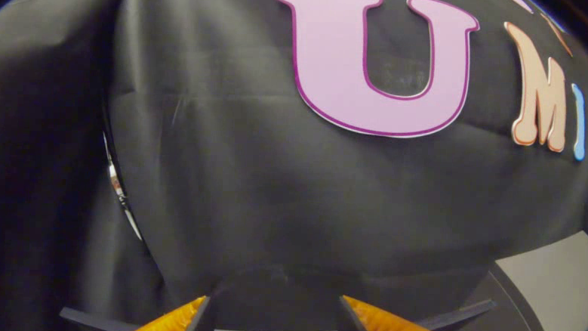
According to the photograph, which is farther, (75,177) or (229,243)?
(229,243)

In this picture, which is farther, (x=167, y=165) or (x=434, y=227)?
(x=434, y=227)

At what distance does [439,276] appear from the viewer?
15.14 inches

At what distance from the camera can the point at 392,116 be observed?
302mm

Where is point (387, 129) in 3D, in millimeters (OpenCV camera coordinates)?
(123, -58, 310)

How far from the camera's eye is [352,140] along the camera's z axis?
32.0 centimetres

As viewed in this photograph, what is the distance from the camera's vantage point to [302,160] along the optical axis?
0.33m

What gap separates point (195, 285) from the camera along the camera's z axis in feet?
1.17

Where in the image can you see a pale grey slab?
(558, 288)

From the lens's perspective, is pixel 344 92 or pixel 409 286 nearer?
pixel 344 92

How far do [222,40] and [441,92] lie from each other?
28.7cm

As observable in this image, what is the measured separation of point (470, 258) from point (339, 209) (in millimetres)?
323

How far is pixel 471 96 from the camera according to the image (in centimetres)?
27.0

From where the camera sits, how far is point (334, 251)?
14.80 inches

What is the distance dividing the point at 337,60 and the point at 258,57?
0.314 ft

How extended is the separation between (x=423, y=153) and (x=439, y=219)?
13.7cm

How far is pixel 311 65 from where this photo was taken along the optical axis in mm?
285

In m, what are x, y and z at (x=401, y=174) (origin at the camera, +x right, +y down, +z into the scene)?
(0.153, 0.009, 0.331)
